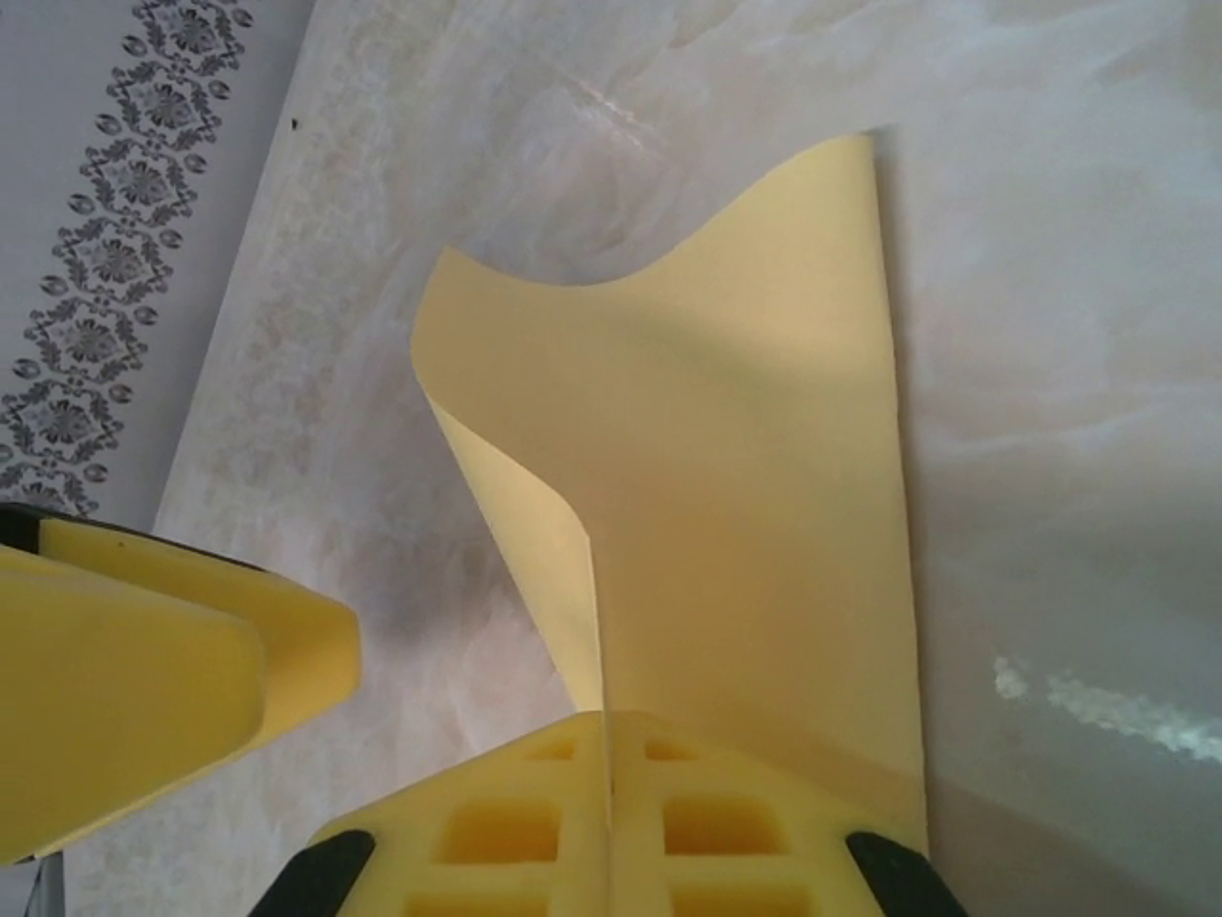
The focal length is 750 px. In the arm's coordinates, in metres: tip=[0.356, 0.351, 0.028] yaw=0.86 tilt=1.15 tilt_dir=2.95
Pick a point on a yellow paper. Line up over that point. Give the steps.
Yellow paper: at (673, 434)
Spot straight below the gripper: (714, 759)
Offset right in the picture ~ 0.002 m
Offset up in the picture ~ 0.049 m
Picture right, in the arm's axes = (cos(yaw), sin(yaw)) = (cos(0.86), sin(0.86)) = (0.652, 0.758)
Picture up, in the arm's axes = (-sin(yaw), cos(yaw)) = (-0.758, 0.652)
Move = offset right * picture right + offset up * picture up = 0.002 * (0.652, 0.758) + 0.049 * (-0.758, 0.652) = (-0.036, 0.033) m
Target = tip + move = (0.356, 0.351) + (-0.036, 0.033) = (0.320, 0.384) m
Length of the move = sqrt((-0.036)**2 + 0.033**2) = 0.049 m
Lined up before moving (within 0.02 m)? 0.049 >= 0.02, so no
